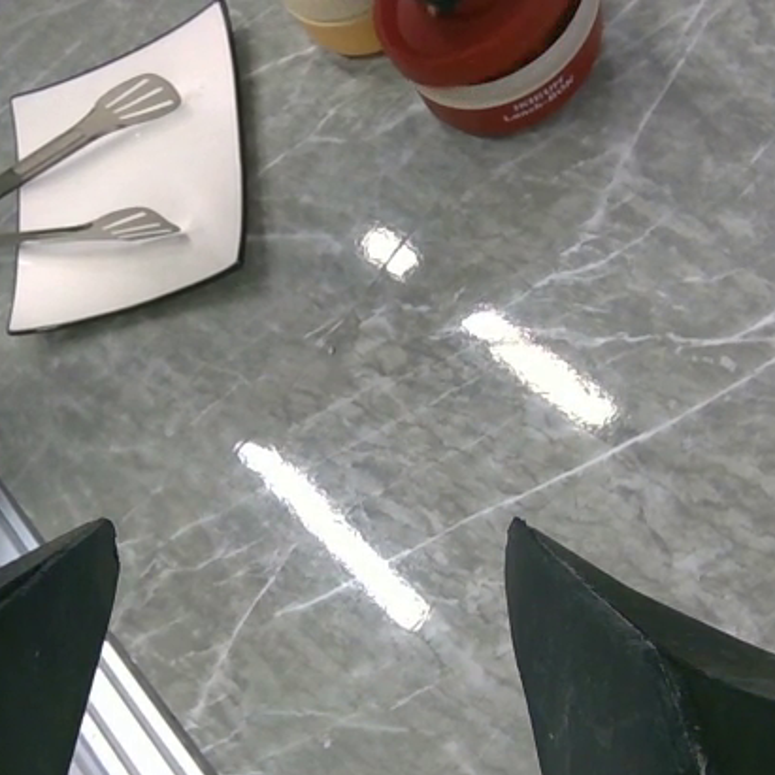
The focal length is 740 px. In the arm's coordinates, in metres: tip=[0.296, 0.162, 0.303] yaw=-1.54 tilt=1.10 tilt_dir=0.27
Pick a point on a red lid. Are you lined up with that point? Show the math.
Red lid: at (472, 46)
Going straight down, the gripper lands at: (550, 566)
Gap right in the picture ≈ -0.014 m
Gap up in the picture ≈ 0.269 m
Picture right, in the arm's axes = (cos(yaw), sin(yaw)) = (cos(-1.54), sin(-1.54)) = (0.031, -1.000)
Picture up, in the arm's axes = (-sin(yaw), cos(yaw)) = (1.000, 0.031)
Move = gap right × picture right + gap up × picture up = -0.014 × (0.031, -1.000) + 0.269 × (1.000, 0.031) = (0.269, 0.022) m
Goal = tip + move = (0.296, 0.162) + (0.269, 0.022) = (0.565, 0.184) m
Length of the move = √(0.269² + 0.022²) = 0.270 m
Lined up (within 0.02 m)? 0.270 ≥ 0.02, so no
